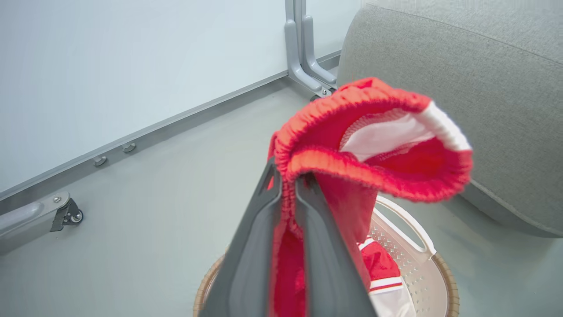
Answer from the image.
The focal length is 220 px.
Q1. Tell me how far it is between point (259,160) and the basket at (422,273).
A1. About 424mm.

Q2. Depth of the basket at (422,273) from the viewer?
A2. About 287mm.

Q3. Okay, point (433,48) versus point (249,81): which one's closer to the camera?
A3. Point (433,48).

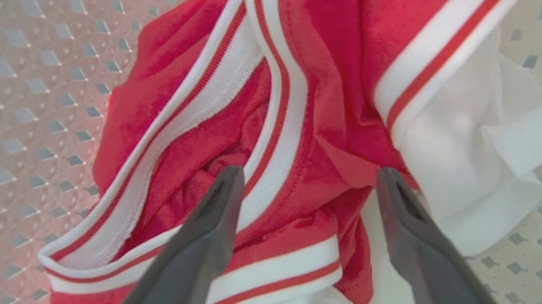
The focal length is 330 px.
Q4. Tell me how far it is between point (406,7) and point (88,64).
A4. About 122mm.

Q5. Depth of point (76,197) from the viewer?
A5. About 148mm.

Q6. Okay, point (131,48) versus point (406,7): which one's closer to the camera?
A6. Point (406,7).

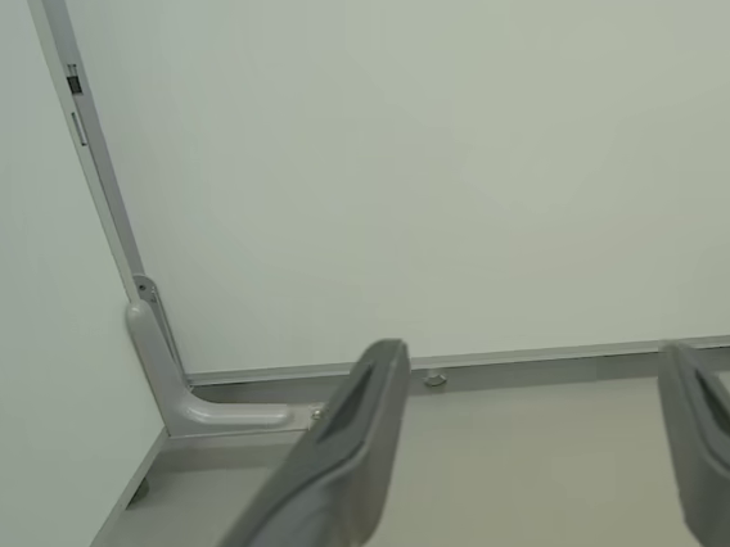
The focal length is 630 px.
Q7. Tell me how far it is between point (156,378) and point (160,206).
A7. About 217mm.

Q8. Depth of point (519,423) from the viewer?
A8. About 879mm.

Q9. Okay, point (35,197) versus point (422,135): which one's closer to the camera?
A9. Point (35,197).

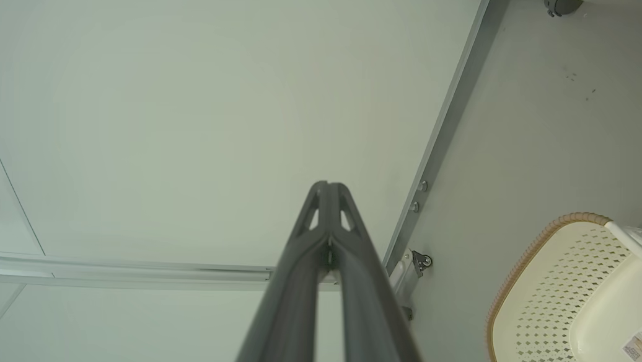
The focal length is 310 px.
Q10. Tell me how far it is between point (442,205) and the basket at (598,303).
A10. About 473mm.

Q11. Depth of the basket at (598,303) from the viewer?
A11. About 444mm.

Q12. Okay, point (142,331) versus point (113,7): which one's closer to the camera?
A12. Point (113,7).

